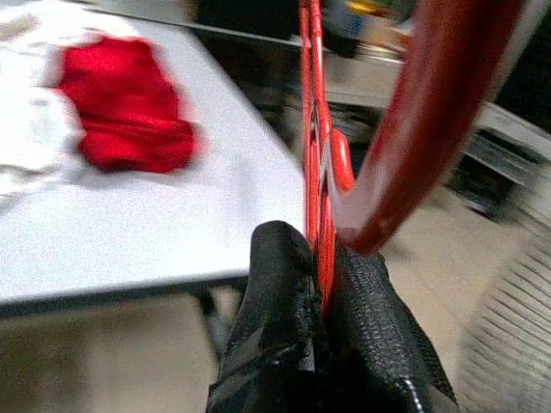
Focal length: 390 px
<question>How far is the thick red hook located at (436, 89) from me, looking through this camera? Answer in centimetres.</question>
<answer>The camera is 4.1 centimetres from the thick red hook located at (436, 89).</answer>
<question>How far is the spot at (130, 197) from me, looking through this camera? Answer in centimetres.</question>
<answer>The camera is 32.5 centimetres from the spot at (130, 197).</answer>
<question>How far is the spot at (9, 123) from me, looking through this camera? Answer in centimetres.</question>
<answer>The camera is 29.4 centimetres from the spot at (9, 123).</answer>
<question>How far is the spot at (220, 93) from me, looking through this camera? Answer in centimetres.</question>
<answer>The camera is 57.5 centimetres from the spot at (220, 93).</answer>
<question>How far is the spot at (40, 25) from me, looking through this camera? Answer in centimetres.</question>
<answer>The camera is 35.1 centimetres from the spot at (40, 25).</answer>
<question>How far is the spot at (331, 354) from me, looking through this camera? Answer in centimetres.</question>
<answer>The camera is 6.2 centimetres from the spot at (331, 354).</answer>
